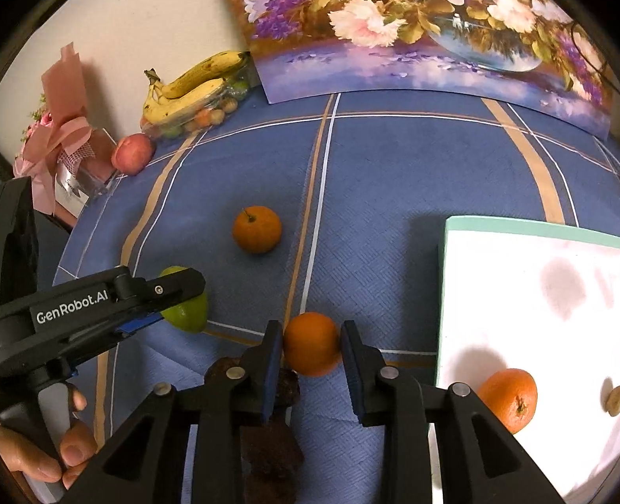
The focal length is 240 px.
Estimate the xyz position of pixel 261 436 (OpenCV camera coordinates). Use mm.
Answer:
(-26, 96, 98)

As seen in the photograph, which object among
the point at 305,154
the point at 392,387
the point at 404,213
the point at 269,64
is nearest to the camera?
the point at 392,387

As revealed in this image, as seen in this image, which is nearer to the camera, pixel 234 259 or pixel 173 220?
pixel 234 259

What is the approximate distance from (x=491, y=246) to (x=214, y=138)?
33.8 centimetres

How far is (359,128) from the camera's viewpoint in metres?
0.214

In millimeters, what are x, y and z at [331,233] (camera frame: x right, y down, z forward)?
(15, -13, 170)

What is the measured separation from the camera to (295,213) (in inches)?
7.32

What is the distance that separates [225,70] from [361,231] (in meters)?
0.308

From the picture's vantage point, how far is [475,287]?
124 millimetres

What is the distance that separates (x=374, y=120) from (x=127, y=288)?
0.812 feet

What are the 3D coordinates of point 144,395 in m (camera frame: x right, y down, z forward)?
(-0.149, 0.125, 0.150)

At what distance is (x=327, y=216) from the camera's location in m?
0.177

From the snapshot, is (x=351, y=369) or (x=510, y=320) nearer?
(x=351, y=369)

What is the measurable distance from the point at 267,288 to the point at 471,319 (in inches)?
5.37

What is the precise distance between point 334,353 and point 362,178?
134 millimetres

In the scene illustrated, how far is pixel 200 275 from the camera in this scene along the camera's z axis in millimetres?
148

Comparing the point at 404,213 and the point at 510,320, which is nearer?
the point at 510,320

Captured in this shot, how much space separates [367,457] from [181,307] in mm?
147

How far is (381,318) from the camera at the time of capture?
0.447 feet

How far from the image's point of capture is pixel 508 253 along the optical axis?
0.124m

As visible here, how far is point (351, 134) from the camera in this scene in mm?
212

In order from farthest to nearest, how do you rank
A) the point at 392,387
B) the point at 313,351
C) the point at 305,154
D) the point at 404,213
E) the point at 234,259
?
the point at 305,154 > the point at 234,259 > the point at 404,213 > the point at 313,351 > the point at 392,387

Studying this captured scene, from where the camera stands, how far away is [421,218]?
0.155 m
